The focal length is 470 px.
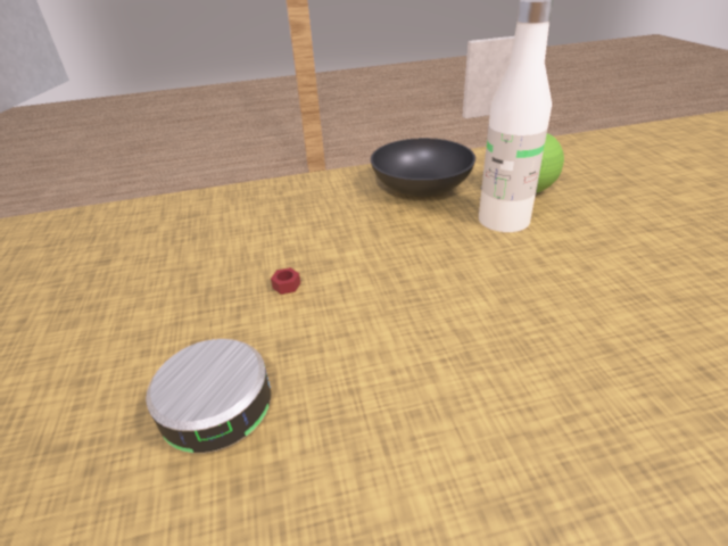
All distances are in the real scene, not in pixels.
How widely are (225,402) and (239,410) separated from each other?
0.011 meters

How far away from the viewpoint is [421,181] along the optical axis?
568 mm

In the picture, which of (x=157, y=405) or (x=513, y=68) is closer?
(x=157, y=405)

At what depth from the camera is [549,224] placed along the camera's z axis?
1.800 feet

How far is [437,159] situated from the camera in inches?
26.54

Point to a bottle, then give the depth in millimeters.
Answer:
(518, 125), 467 millimeters

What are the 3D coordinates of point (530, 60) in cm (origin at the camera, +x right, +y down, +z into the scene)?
(15.9, -20.2, 44.3)

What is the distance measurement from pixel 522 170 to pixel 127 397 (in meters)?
0.432

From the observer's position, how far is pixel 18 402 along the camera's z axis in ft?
1.229

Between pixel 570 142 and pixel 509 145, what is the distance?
32.5 centimetres

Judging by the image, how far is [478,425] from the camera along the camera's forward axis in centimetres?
33.6

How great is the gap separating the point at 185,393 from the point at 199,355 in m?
0.036

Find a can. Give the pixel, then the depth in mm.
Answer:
(209, 395), 326 mm

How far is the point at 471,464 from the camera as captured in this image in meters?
0.312

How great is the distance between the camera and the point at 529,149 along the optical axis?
48.2cm

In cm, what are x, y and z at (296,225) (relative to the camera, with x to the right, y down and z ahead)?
(-8.4, -5.8, 57.7)

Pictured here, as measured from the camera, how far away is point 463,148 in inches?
25.39

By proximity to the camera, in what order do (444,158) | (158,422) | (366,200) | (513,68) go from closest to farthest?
(158,422) → (513,68) → (366,200) → (444,158)

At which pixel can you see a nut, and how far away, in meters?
(286, 276), 0.483 meters

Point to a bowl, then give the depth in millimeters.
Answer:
[422, 165], 678 millimeters
